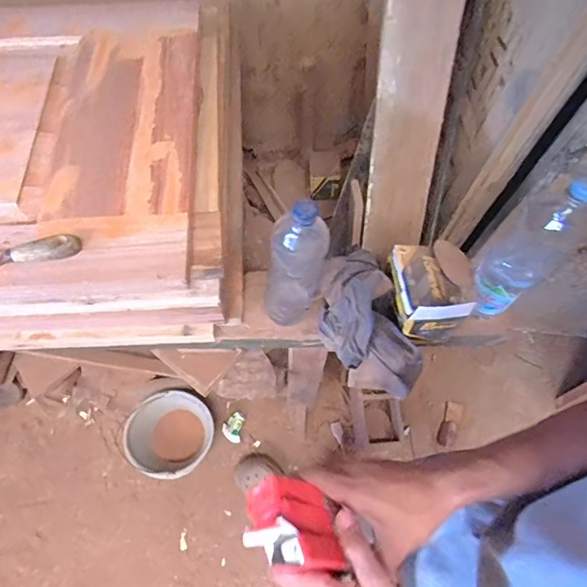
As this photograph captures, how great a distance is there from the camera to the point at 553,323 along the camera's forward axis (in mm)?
1652

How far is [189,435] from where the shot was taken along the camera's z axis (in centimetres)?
141.2

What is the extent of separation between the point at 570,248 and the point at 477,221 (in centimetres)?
31.0

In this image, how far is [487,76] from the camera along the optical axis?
950 mm

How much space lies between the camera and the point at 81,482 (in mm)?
1386

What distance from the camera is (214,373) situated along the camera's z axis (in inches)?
46.31

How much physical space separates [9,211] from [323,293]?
0.500m

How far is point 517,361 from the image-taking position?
1657mm

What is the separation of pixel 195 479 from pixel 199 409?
0.229 metres

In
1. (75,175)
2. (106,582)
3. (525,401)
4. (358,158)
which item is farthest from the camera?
(525,401)

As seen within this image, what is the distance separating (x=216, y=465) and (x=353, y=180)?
3.247ft

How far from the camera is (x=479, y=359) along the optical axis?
1603 millimetres

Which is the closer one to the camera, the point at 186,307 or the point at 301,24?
the point at 186,307

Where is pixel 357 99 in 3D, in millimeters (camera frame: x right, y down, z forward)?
(207, -629, 1442)

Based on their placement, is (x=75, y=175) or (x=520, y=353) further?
(x=520, y=353)

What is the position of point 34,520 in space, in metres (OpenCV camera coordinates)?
(-0.816, 0.715, 1.342)

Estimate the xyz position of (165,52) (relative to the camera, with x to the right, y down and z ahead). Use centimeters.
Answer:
(-21.9, -41.0, 74.2)

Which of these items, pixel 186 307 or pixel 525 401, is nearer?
pixel 186 307

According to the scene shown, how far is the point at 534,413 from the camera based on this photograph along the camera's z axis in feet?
5.220

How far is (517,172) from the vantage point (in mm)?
1049

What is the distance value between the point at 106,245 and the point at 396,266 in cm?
46.1

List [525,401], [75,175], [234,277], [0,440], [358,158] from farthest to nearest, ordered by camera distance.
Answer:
[525,401]
[0,440]
[358,158]
[234,277]
[75,175]

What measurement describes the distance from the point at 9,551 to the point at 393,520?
4.778ft
